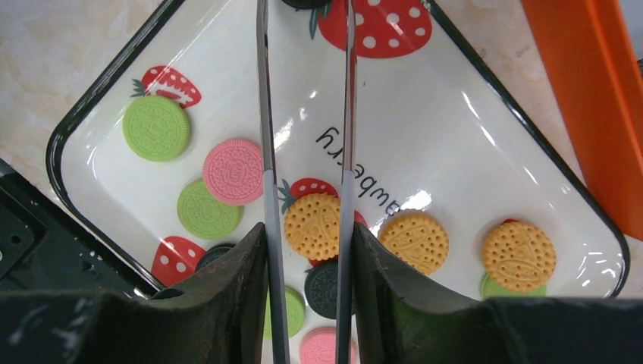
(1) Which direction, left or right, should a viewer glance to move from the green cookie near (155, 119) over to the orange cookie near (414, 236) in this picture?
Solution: right
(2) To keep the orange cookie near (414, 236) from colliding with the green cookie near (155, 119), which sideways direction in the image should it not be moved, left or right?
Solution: left
